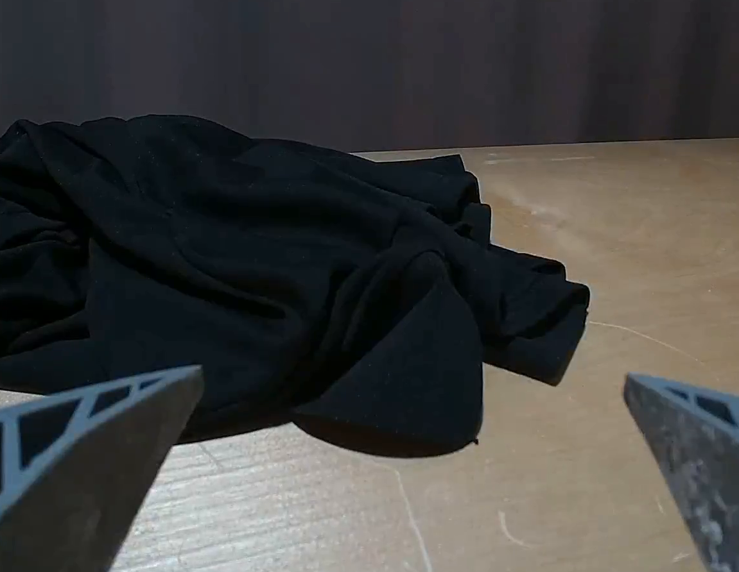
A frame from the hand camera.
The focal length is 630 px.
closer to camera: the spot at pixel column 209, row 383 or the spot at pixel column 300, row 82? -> the spot at pixel column 209, row 383
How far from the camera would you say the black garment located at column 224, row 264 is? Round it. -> roughly 23 centimeters
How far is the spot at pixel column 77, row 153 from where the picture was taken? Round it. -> roughly 28 centimeters
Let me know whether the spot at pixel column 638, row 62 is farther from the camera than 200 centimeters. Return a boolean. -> false
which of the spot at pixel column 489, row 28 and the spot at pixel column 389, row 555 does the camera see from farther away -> the spot at pixel column 489, row 28
